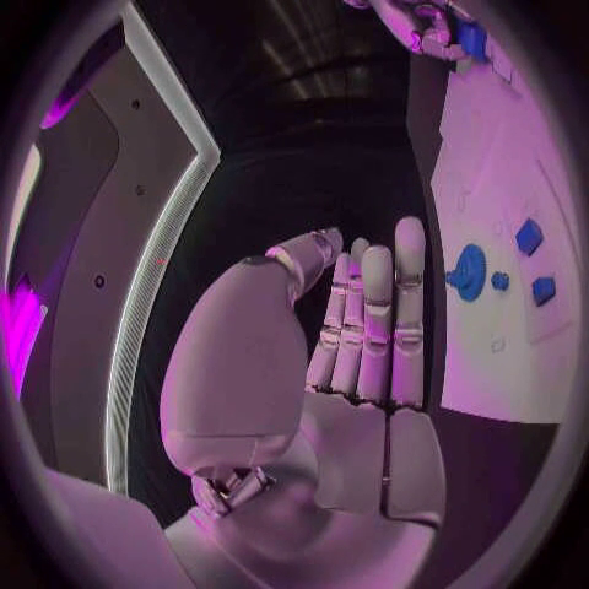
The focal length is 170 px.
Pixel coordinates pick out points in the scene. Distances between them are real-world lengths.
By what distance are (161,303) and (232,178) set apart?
38.17 inches

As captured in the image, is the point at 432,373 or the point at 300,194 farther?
the point at 300,194

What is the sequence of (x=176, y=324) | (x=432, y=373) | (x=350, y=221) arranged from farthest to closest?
(x=176, y=324), (x=350, y=221), (x=432, y=373)

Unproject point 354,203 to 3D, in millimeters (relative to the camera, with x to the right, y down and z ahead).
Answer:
(259, -325, 666)

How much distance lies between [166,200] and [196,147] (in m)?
0.501

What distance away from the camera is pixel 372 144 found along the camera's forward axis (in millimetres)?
728

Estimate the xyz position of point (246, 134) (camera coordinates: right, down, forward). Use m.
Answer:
(-0.433, -1.117, 1.145)

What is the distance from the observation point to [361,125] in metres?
0.788

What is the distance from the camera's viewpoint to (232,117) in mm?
1024

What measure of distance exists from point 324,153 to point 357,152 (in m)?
0.195

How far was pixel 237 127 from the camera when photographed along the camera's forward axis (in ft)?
3.596

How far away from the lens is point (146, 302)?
3.362 feet

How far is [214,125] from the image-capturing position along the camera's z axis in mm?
1089

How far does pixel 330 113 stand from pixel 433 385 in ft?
4.330

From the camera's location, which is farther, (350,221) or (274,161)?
(274,161)

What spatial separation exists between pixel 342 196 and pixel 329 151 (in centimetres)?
34.0

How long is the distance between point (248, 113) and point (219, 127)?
13.08 inches

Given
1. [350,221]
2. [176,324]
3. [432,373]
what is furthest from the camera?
[176,324]

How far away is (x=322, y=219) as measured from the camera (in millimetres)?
703

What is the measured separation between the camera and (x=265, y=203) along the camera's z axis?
34.61 inches

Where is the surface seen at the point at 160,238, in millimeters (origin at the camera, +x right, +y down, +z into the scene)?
(-1151, -378, 1093)

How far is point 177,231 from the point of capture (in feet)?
3.885

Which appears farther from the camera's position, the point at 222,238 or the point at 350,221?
the point at 222,238
